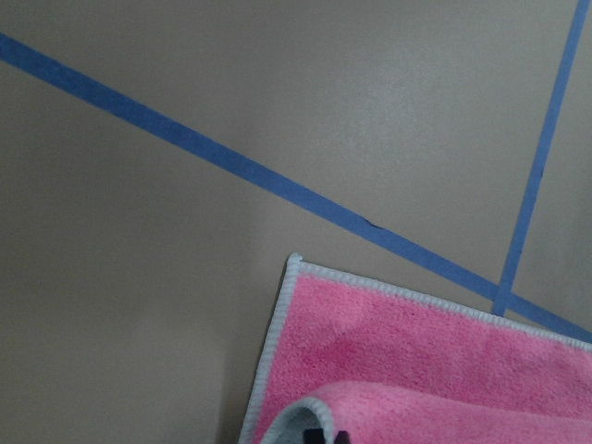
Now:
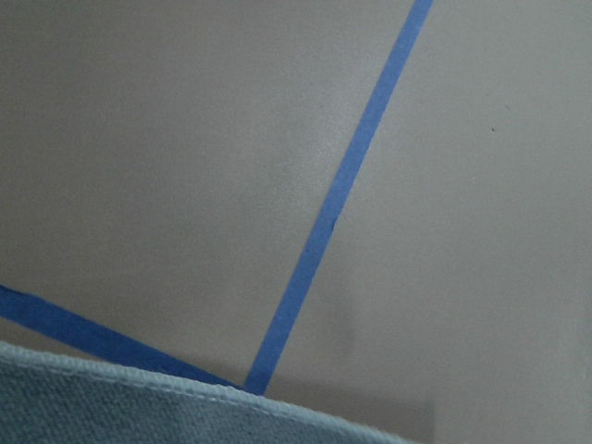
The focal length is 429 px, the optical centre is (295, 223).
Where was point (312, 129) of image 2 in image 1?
[522, 103]
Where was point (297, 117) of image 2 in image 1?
[512, 96]
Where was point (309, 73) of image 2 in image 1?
[517, 61]
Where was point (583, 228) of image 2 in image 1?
out of view
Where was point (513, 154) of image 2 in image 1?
out of view
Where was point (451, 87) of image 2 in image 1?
out of view
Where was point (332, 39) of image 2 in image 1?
[529, 32]
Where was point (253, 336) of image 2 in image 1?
[500, 253]
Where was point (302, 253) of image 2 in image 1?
[523, 195]
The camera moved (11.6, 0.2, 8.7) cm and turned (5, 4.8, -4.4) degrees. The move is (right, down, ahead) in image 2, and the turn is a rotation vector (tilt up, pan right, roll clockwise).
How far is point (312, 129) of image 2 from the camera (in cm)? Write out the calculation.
Match in image 1: (522, 103)
Lens distortion: small
With the camera's turn undone = (522, 103) rotated by (-5, -4.8, 4.4) degrees = (481, 162)
Shift in x = 481 - 312 = 169 px
Pixels from centre = 481 - 295 = 186 px
Depth = (focal length * move right - pixels from centre * move ahead) / shift = (429 * 11.6 - 186 * 8.7) / 169 = (4976.4 - 1618.2) / 169 = 3358.2 / 169 = 19.9 cm
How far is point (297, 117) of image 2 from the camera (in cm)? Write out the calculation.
Match in image 1: (512, 96)
Lens distortion: small
With the camera's turn undone = (512, 96) rotated by (-5, -4.8, 4.4) degrees = (472, 154)
Shift in x = 472 - 297 = 175 px
Pixels from centre = 472 - 295 = 177 px
Depth = (focal length * move right - pixels from centre * move ahead) / shift = (429 * 11.6 - 177 * 8.7) / 175 = (4976.4 - 1539.9) / 175 = 3436.5 / 175 = 19.6 cm
